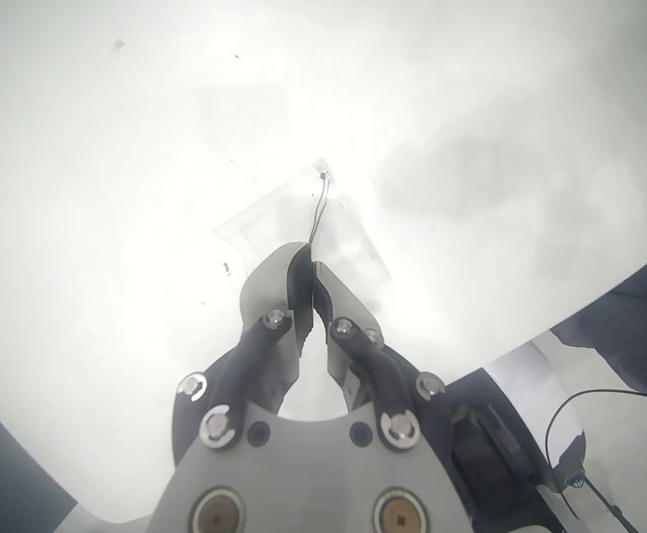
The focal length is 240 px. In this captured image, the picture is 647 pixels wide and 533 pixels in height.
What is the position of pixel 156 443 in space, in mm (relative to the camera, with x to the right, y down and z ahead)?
(-189, 211, 273)

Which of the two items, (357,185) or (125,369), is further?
(125,369)

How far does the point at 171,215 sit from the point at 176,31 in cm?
14.7

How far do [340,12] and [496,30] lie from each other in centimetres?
11.5

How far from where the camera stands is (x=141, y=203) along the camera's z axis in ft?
0.696

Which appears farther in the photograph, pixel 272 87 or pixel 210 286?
pixel 210 286

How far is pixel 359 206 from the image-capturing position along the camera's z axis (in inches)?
7.67

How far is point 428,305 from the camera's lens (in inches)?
8.14

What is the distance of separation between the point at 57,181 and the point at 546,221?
0.437 metres

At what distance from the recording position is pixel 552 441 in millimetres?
565

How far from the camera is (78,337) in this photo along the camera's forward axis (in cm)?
25.4

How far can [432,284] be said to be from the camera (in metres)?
0.203

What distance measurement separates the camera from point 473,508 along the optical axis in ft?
1.760

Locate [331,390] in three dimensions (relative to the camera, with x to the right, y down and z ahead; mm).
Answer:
(17, 121, 234)

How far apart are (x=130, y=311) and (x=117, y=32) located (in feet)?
0.825

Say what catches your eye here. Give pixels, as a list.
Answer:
- zip tie (320, 204)
- clear sheet (253, 216)

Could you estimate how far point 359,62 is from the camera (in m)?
0.172

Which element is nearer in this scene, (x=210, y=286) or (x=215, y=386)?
(x=215, y=386)
